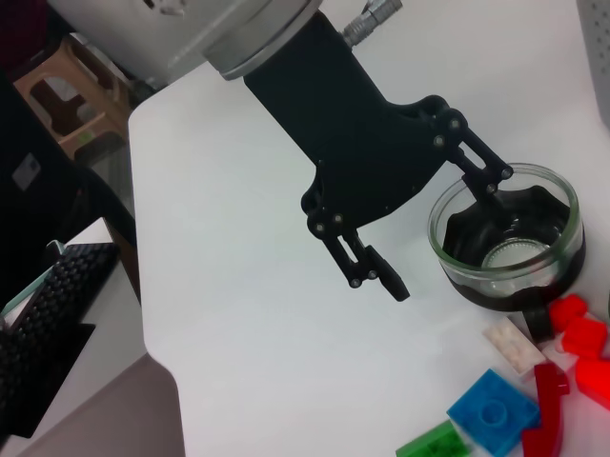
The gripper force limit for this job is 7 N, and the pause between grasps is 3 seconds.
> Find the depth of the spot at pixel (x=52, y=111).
About 3.274 m.
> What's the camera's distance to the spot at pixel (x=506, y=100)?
About 0.429 m.
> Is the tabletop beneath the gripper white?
Yes, it is white.
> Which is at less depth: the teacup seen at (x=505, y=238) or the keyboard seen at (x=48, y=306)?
The teacup.
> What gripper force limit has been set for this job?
The gripper force limit is set to 7 N.
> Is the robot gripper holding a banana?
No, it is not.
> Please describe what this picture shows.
A dark robotic gripper reaches over a white table towards a clear glass vessel with a dark lower part, with colourful toy-like pieces nearby and a keyboard off to the side.
